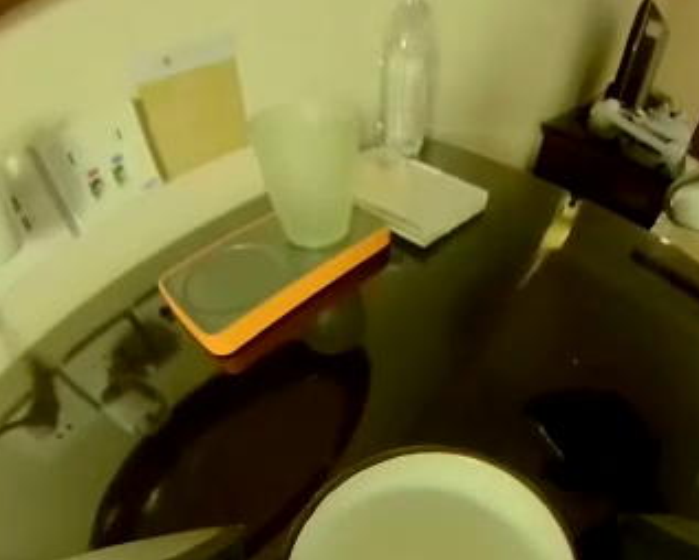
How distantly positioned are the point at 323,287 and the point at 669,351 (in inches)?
11.83

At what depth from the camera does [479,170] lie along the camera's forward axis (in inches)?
17.62

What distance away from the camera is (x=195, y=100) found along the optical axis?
0.320 meters

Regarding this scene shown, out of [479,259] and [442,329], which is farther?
[479,259]

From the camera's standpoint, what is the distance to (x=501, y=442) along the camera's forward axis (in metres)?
0.162

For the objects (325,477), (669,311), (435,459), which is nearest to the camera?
(435,459)

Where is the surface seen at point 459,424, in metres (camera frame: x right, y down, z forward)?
(0.064, 0.085, 0.176)

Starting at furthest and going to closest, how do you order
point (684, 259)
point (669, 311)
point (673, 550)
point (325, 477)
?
1. point (684, 259)
2. point (669, 311)
3. point (325, 477)
4. point (673, 550)

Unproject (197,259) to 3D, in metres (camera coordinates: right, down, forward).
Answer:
(-0.127, -0.020, 0.284)

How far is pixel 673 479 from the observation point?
119 mm

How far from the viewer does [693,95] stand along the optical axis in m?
2.279

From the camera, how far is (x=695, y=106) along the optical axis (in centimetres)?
233.8

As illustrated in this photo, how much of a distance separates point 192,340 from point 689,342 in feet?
1.383

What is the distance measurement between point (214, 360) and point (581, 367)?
26.4 centimetres

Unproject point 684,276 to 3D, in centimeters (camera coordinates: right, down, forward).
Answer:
(37.8, -2.8, 26.9)

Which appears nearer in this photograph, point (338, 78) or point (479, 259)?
point (479, 259)

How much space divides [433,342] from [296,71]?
348 millimetres

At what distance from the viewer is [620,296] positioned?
250 mm

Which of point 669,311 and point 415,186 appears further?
point 415,186

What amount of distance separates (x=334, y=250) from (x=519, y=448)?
0.205 m

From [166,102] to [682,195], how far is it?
39.9 centimetres

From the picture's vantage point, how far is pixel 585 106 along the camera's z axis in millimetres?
1238

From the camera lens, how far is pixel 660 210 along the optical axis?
78.3 cm
